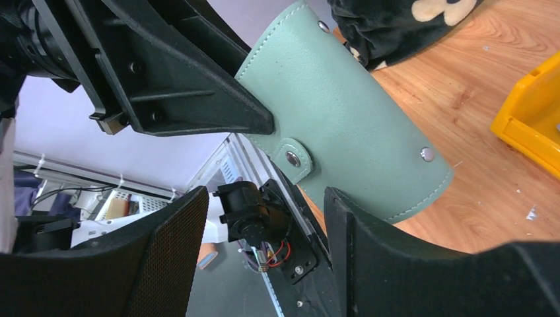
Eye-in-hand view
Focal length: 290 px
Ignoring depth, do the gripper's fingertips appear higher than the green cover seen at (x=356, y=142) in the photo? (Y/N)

N

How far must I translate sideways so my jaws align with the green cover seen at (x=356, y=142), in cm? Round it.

Right: 4 centimetres

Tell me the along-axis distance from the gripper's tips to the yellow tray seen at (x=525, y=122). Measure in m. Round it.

0.16 metres

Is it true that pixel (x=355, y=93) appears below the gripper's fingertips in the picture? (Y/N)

N

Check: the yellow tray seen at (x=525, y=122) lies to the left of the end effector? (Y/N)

N

